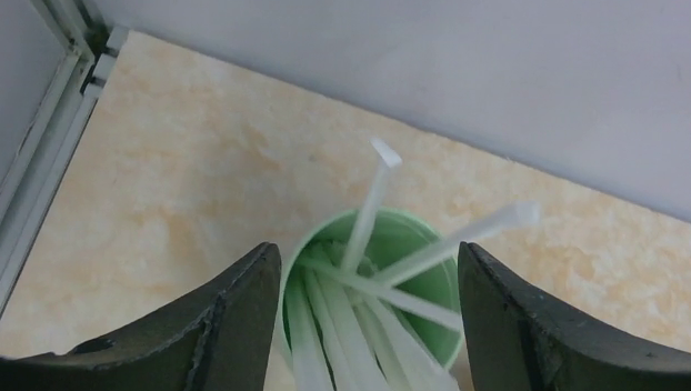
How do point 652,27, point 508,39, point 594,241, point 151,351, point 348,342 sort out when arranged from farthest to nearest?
point 594,241 > point 508,39 > point 652,27 > point 348,342 > point 151,351

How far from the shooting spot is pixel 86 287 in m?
0.367

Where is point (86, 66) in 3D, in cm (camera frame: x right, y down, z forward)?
(-22.5, -11.3, 42.5)

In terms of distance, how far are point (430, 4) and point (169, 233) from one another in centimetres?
26.1

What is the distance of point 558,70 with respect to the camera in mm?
334

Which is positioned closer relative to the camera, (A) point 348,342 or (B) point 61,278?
(A) point 348,342

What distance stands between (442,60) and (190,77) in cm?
21.5

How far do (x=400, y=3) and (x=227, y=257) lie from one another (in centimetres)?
23.3

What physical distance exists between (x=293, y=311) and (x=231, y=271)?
0.562 feet

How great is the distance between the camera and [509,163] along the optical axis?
0.466m

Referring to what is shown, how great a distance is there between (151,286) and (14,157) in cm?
16.6

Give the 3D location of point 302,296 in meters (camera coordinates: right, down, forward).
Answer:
(-0.027, 0.063, 0.305)

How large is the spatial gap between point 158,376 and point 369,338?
193mm

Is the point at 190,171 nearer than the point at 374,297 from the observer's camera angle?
No

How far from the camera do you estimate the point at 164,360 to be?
0.227 feet

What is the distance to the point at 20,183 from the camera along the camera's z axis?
0.406 m

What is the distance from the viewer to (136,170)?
393mm

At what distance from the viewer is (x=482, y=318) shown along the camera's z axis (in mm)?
115

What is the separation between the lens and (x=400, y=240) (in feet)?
1.005

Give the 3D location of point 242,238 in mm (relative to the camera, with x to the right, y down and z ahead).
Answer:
(-84, 35, 398)

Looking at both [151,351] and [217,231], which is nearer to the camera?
[151,351]

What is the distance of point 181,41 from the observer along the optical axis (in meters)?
0.430

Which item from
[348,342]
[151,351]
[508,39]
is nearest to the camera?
[151,351]
